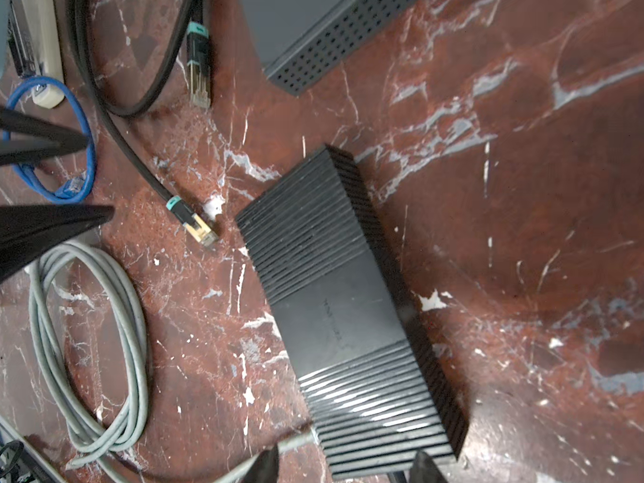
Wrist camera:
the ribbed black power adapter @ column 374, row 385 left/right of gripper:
right
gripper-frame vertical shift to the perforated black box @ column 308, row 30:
11.8 cm up
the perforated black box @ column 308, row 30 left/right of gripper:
left
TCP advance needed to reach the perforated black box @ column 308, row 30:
11.4 cm
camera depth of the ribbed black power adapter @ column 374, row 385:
14.5 cm
